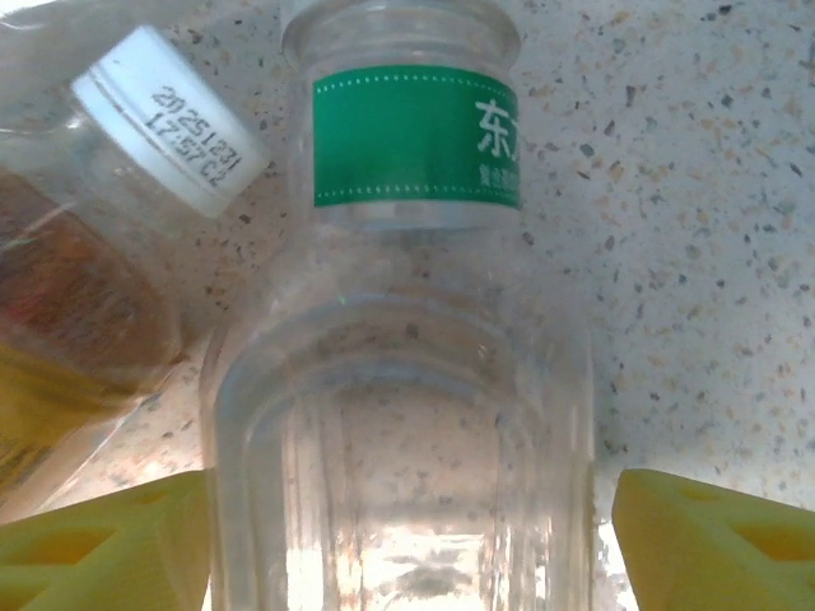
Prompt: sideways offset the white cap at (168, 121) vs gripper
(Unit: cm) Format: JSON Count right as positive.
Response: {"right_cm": -3.8}

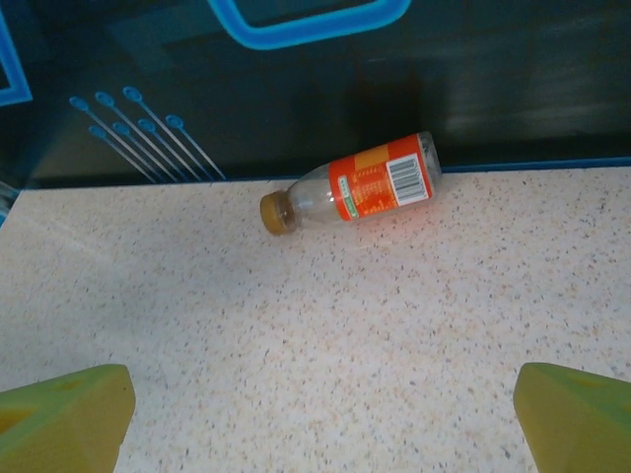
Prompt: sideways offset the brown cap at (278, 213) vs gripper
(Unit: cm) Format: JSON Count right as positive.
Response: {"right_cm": -3.7}

